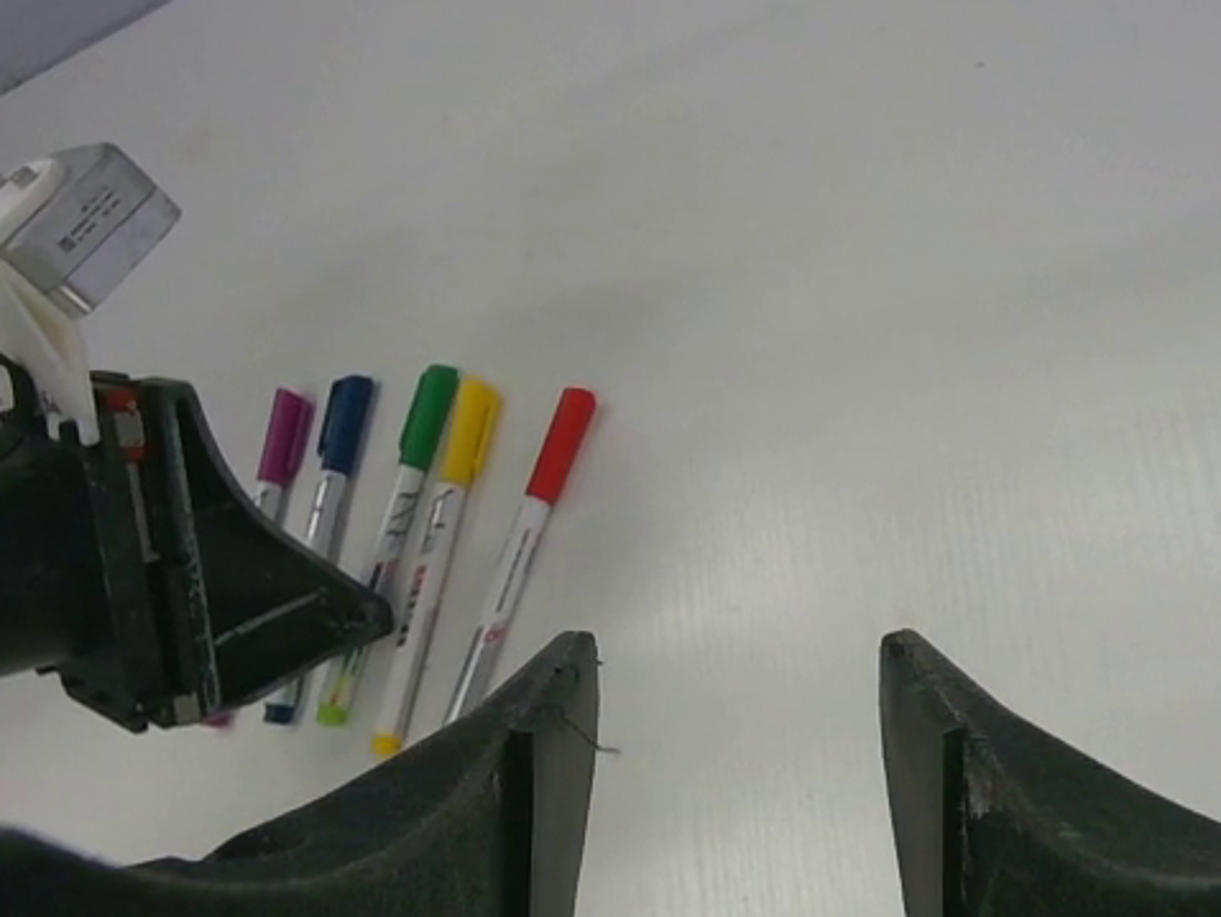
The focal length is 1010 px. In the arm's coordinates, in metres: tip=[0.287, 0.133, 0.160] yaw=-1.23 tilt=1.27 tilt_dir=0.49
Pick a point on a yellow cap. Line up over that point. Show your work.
Yellow cap: pixel (476, 417)
Going straight down, the gripper lands at: (971, 766)
Gap right in the picture ~ -0.169 m
Gap up in the picture ~ 0.135 m
Picture right, in the arm's axes = (cos(yaw), sin(yaw)) = (cos(-1.23), sin(-1.23)) = (0.334, -0.942)
Picture up, in the arm's axes = (-sin(yaw), cos(yaw)) = (0.942, 0.334)
Move = gap right * picture right + gap up * picture up = -0.169 * (0.334, -0.942) + 0.135 * (0.942, 0.334) = (0.071, 0.204) m
New position = tip + move = (0.287, 0.133) + (0.071, 0.204) = (0.358, 0.337) m
Distance to move = sqrt(0.071**2 + 0.204**2) = 0.216 m
Lined up before moving (within 0.02 m)? 0.216 >= 0.02, so no
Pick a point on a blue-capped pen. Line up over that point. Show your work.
Blue-capped pen: pixel (351, 399)
Going straight down, the gripper lands at: (971, 766)
Gap right in the picture ~ -0.232 m
Gap up in the picture ~ 0.157 m
Picture right, in the arm's axes = (cos(yaw), sin(yaw)) = (cos(-1.23), sin(-1.23)) = (0.334, -0.942)
Picture up, in the arm's axes = (-sin(yaw), cos(yaw)) = (0.942, 0.334)
Move = gap right * picture right + gap up * picture up = -0.232 * (0.334, -0.942) + 0.157 * (0.942, 0.334) = (0.070, 0.271) m
New position = tip + move = (0.287, 0.133) + (0.070, 0.271) = (0.357, 0.404) m
Distance to move = sqrt(0.070**2 + 0.271**2) = 0.280 m
Lined up before moving (within 0.02 m)? 0.280 >= 0.02, so no
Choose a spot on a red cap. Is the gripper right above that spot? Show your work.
Red cap: pixel (578, 404)
Going straight down, the gripper lands at: (971, 766)
Gap right in the picture ~ -0.123 m
Gap up in the picture ~ 0.131 m
Picture right, in the arm's axes = (cos(yaw), sin(yaw)) = (cos(-1.23), sin(-1.23)) = (0.334, -0.942)
Picture up, in the arm's axes = (-sin(yaw), cos(yaw)) = (0.942, 0.334)
Move = gap right * picture right + gap up * picture up = -0.123 * (0.334, -0.942) + 0.131 * (0.942, 0.334) = (0.082, 0.160) m
New position = tip + move = (0.287, 0.133) + (0.082, 0.160) = (0.369, 0.293) m
Distance to move = sqrt(0.082**2 + 0.160**2) = 0.180 m
Lined up (within 0.02 m)? 0.180 >= 0.02, so no
